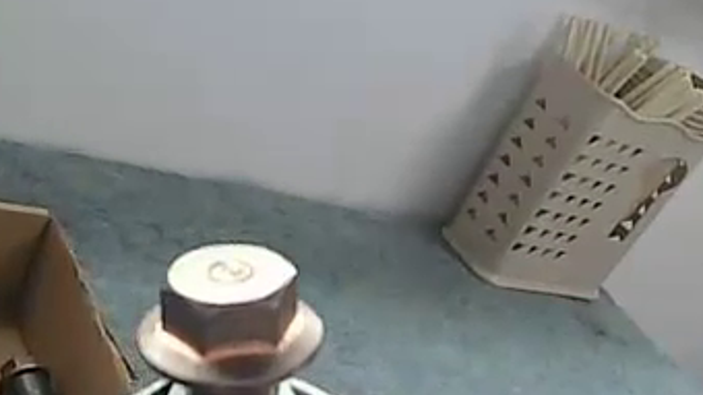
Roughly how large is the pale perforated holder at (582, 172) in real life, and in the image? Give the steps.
Physical span ≈ 15.2 cm
Opposite edges: (515, 286), (625, 108)
Span in pixels = √((625 − 515)² + (286 − 108)²) = 209 px
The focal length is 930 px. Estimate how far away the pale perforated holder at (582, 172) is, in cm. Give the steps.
Distance = focal length × physical span ÷ span in pixels = 930 × 15.2 ÷ 209 = 67.6 cm
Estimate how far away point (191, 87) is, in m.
0.555
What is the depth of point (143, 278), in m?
0.483
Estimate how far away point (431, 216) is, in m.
0.720
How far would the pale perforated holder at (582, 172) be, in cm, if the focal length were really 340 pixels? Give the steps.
Distance = focal length × physical span ÷ span in pixels = 340 × 15.2 ÷ 209 = 24.7 cm
